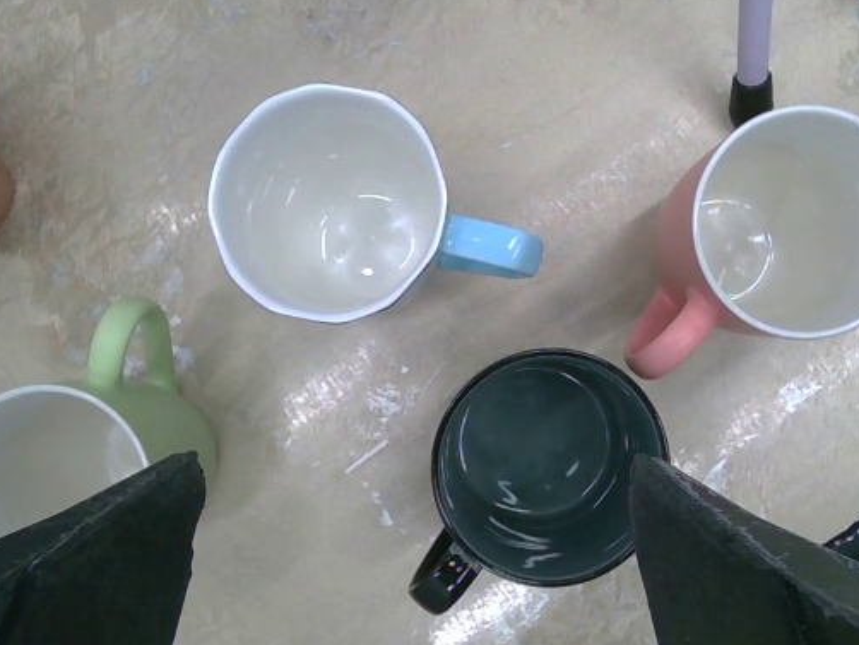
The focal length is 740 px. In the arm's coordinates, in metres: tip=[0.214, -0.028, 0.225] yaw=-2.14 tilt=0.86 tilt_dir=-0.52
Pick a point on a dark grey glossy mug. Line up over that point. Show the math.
Dark grey glossy mug: at (551, 421)
Going straight down, the gripper lands at: (448, 423)
Gap right in the image ~ 0.044 m
Gap up in the image ~ -0.006 m
Image right, in the arm's axes = (cos(yaw), sin(yaw)) = (cos(-2.14), sin(-2.14)) = (-0.539, -0.842)
Image up, in the arm's axes = (-sin(yaw), cos(yaw)) = (0.842, -0.539)
Move = gap right * image right + gap up * image up = 0.044 * (-0.539, -0.842) + (-0.006) * (0.842, -0.539) = (-0.029, -0.034) m
Target = tip + move = (0.214, -0.028) + (-0.029, -0.034) = (0.185, -0.062) m
Length of the move = sqrt((-0.029)**2 + (-0.034)**2) = 0.045 m
Already lined up (within 0.02 m)? 0.045 >= 0.02, so no
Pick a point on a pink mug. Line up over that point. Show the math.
Pink mug: at (787, 242)
Going straight down, the gripper lands at: (448, 423)
Gap right in the image ~ 0.158 m
Gap up in the image ~ 0.081 m
Image right, in the arm's axes = (cos(yaw), sin(yaw)) = (cos(-2.14), sin(-2.14)) = (-0.539, -0.842)
Image up, in the arm's axes = (-sin(yaw), cos(yaw)) = (0.842, -0.539)
Move = gap right * image right + gap up * image up = 0.158 * (-0.539, -0.842) + 0.081 * (0.842, -0.539) = (-0.017, -0.177) m
Target = tip + move = (0.214, -0.028) + (-0.017, -0.177) = (0.197, -0.205) m
Length of the move = sqrt((-0.017)**2 + (-0.177)**2) = 0.178 m
Already lined up (within 0.02 m)? 0.178 >= 0.02, so no
